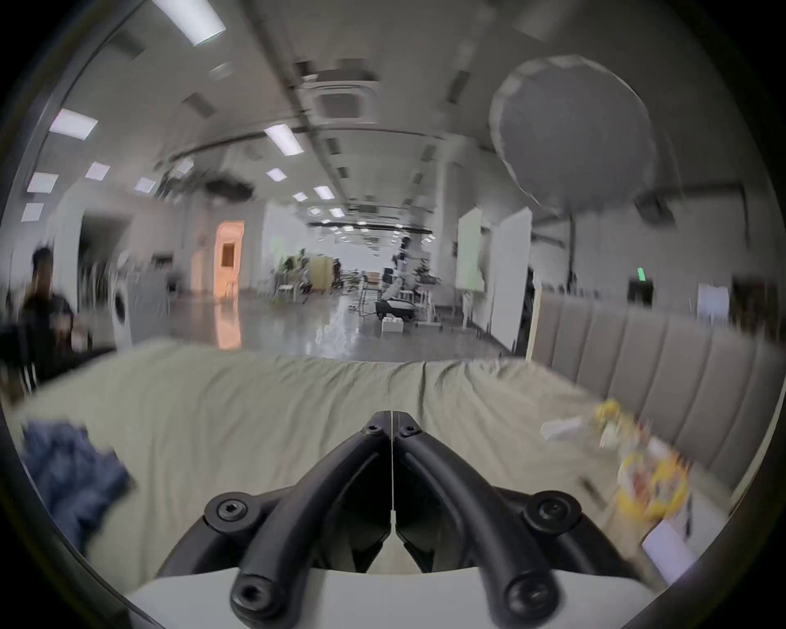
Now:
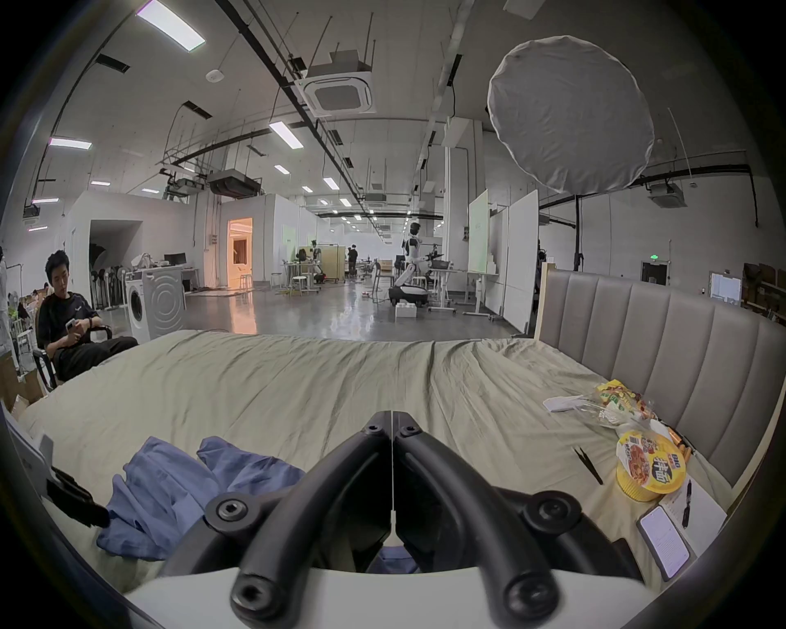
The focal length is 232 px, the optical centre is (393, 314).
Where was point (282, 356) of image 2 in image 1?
[265, 381]
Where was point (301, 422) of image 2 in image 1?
[291, 456]
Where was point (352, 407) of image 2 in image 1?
[344, 434]
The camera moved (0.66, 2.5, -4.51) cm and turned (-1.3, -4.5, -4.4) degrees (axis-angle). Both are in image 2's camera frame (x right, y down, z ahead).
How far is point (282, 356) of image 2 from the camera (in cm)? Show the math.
Match in image 1: (265, 381)
Lens distortion: too large to triangulate
Estimated depth ≈ 76.9 cm
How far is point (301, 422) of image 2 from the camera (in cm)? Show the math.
Match in image 1: (291, 456)
Lens distortion: too large to triangulate
Estimated depth ≈ 44.3 cm
